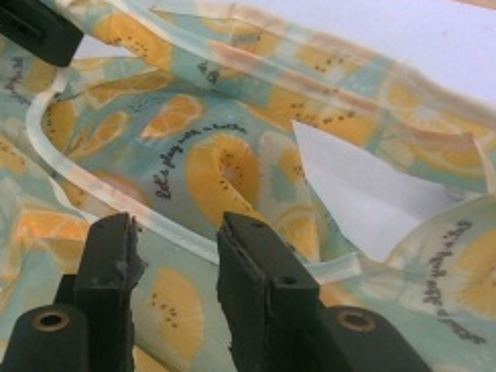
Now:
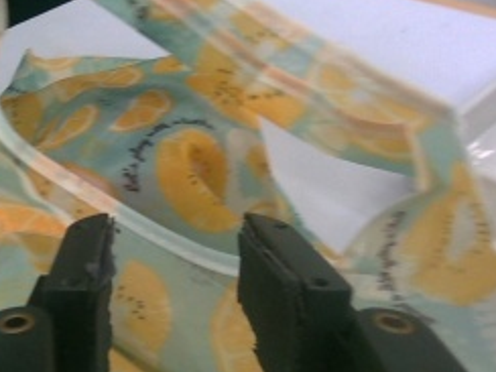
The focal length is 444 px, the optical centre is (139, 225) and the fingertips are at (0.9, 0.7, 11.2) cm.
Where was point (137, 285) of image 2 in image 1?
[170, 293]
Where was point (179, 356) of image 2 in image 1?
[212, 365]
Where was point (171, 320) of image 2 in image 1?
[204, 327]
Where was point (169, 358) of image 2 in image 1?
[202, 367]
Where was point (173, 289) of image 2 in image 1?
[206, 296]
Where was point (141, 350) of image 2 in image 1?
[174, 358]
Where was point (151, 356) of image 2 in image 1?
[184, 364]
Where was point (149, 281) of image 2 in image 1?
[182, 288]
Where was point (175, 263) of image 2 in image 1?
[209, 270]
